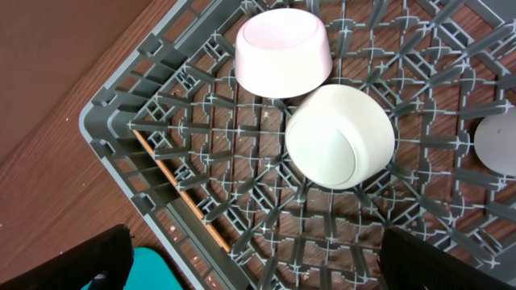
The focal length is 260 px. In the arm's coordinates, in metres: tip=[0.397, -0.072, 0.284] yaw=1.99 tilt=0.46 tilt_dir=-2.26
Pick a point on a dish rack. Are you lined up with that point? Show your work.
Dish rack: at (162, 185)
Where the gripper would land: (296, 169)
Error right in the image ≈ -0.200 m
Error up in the image ≈ -0.034 m
Image right, in the arm's axes = (cos(yaw), sin(yaw)) = (cos(1.99), sin(1.99)) = (-0.407, 0.913)
Image up, in the arm's axes = (-sin(yaw), cos(yaw)) = (-0.913, -0.407)
Move = error right × image right + error up × image up = -0.200 × (-0.407, 0.913) + (-0.034) × (-0.913, -0.407) = (0.112, -0.169) m
New position = tip + move = (0.397, -0.072) + (0.112, -0.169) = (0.509, -0.241) m
Length of the move = √(0.112² + (-0.169)²) = 0.203 m
Lined up (within 0.02 m)? 0.203 ≥ 0.02, so no
